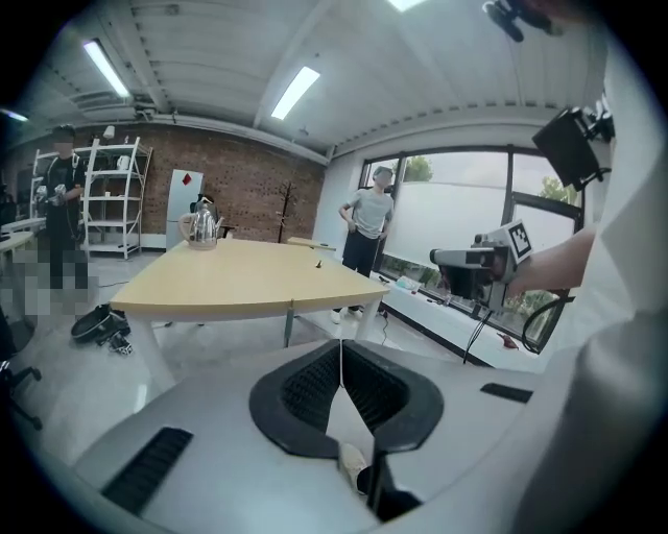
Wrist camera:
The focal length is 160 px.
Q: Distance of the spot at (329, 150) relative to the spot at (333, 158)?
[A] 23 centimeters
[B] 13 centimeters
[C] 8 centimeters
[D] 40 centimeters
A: [A] 23 centimeters
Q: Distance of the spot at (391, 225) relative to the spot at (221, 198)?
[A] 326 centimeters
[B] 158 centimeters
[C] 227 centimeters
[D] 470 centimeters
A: [A] 326 centimeters
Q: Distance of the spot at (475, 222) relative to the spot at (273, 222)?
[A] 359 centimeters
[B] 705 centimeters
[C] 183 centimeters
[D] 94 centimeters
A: [A] 359 centimeters
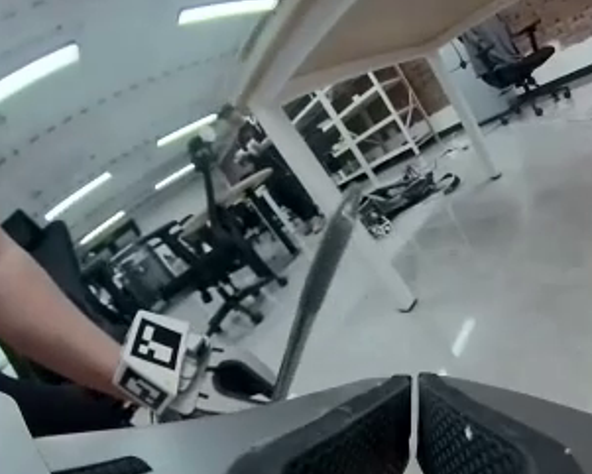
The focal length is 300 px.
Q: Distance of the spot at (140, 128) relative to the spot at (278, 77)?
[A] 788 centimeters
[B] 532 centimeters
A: [B] 532 centimeters
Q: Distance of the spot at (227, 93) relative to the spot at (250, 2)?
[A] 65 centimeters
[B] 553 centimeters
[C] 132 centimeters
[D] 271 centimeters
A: [D] 271 centimeters
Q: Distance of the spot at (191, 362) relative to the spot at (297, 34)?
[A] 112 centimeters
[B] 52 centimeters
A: [B] 52 centimeters
